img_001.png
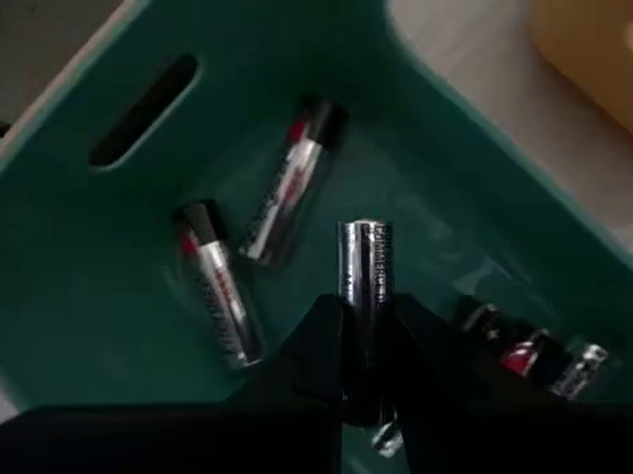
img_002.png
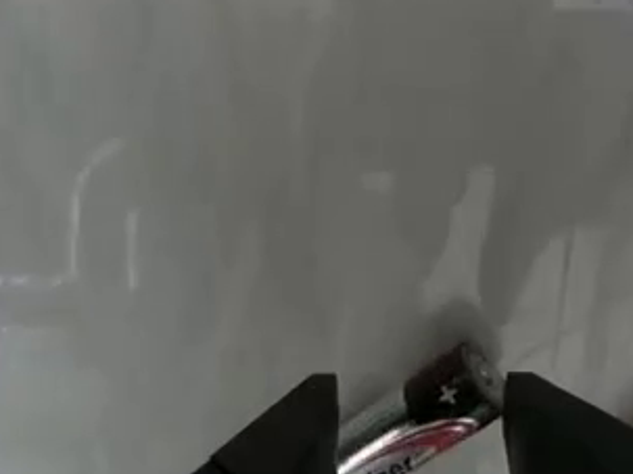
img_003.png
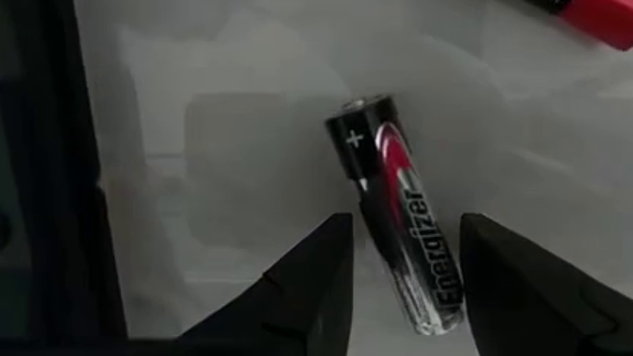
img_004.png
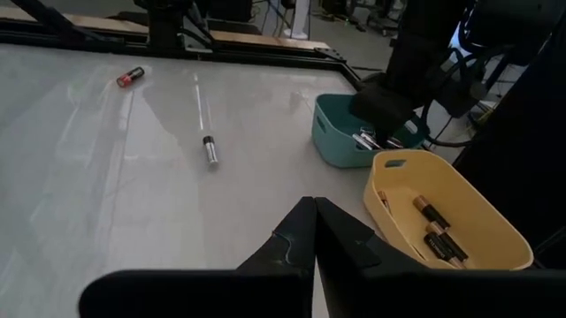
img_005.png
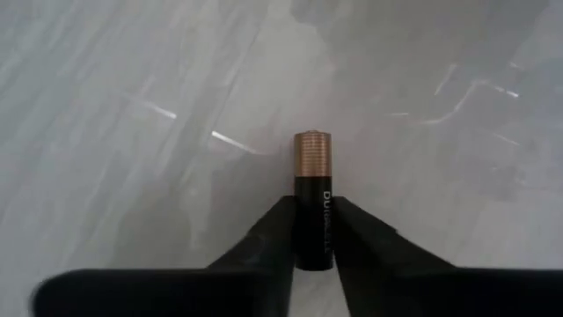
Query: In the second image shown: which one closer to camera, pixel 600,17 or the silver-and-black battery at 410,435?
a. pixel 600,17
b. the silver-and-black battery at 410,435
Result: a.
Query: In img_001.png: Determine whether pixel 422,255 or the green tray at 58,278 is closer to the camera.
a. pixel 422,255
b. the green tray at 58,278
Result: b.
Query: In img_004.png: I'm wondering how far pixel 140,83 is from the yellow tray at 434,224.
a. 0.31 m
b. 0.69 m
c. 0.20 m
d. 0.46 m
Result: d.
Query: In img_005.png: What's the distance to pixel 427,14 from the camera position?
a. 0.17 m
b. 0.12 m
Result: b.
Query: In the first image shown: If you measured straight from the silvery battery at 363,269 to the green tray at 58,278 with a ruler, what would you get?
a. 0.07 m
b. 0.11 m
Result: a.
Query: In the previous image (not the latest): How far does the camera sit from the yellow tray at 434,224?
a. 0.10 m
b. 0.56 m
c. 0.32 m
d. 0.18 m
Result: c.
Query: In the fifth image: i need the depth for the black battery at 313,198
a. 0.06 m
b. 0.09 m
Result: b.
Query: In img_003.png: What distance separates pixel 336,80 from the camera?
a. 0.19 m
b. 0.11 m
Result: b.
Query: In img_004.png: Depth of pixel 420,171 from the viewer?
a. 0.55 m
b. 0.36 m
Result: b.
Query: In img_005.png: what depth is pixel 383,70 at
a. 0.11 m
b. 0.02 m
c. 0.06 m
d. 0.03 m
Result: a.
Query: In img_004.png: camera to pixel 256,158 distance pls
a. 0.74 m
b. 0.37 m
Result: b.
